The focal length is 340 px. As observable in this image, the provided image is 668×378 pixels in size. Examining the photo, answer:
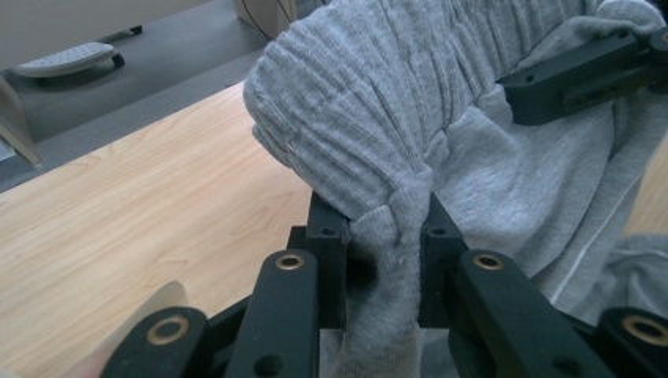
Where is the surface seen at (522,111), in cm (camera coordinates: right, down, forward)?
(5.8, -2.4, 10.5)

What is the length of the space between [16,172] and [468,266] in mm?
1620

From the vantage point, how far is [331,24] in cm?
8.6

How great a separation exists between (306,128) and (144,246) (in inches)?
9.49

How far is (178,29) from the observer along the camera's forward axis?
6.167 ft

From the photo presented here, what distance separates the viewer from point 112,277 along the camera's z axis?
0.831 feet

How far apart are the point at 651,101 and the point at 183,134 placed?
361 millimetres

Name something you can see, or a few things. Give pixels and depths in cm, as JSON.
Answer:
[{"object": "ribbed fabric", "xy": [378, 142], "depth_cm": 8.5}]

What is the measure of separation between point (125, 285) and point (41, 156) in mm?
1401

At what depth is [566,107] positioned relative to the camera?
0.097 metres

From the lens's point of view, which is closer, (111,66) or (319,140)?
(319,140)

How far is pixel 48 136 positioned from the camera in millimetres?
1343

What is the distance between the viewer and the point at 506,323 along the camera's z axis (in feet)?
0.173

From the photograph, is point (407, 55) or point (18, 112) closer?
point (407, 55)

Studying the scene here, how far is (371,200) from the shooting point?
0.085m

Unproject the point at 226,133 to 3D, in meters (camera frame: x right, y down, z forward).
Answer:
(-0.113, -0.058, 0.354)

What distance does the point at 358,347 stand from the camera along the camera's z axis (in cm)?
8.4

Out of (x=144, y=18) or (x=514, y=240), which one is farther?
(x=144, y=18)
